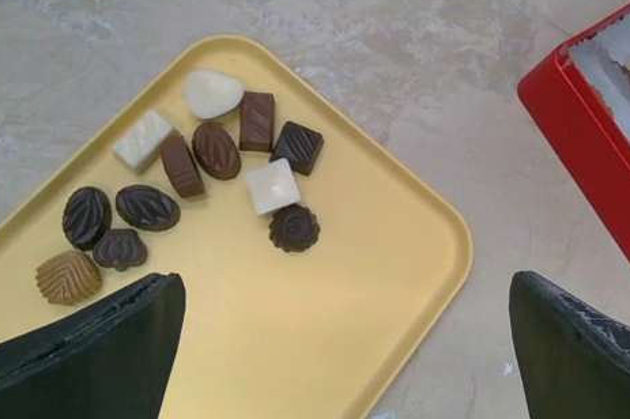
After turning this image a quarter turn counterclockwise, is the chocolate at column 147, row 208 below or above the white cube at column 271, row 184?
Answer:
below
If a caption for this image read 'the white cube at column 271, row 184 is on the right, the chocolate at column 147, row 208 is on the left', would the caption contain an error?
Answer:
no
